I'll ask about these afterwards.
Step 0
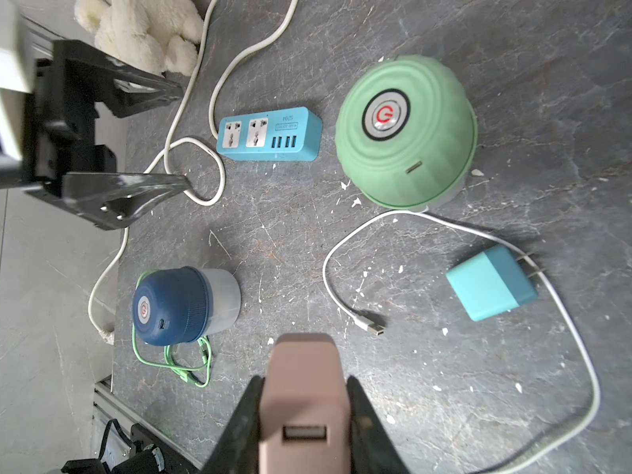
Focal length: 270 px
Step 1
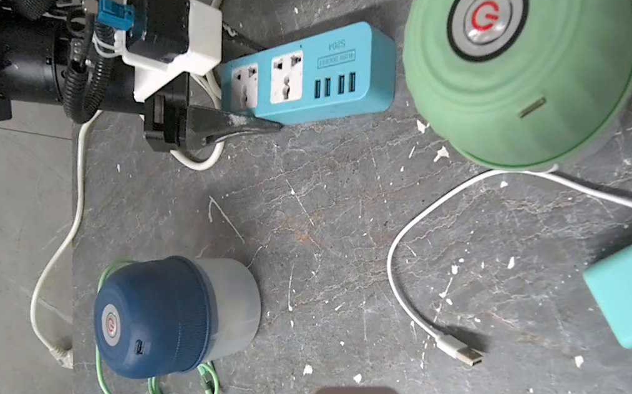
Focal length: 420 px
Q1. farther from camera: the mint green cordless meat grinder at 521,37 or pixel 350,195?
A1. pixel 350,195

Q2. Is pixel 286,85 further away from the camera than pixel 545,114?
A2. yep

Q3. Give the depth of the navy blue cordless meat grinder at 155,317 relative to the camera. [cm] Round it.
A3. 32

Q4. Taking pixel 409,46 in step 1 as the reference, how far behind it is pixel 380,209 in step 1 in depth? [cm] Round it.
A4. 13

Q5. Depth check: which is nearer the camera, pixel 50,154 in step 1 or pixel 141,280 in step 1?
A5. pixel 141,280 in step 1

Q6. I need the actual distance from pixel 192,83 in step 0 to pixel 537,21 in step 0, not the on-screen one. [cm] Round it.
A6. 48

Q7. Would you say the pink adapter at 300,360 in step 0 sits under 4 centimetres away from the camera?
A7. nope

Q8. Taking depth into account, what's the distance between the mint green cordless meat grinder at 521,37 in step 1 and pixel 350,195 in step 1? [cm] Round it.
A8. 20

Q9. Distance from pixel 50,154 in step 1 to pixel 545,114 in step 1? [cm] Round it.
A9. 78

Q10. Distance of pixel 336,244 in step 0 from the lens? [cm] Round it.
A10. 30

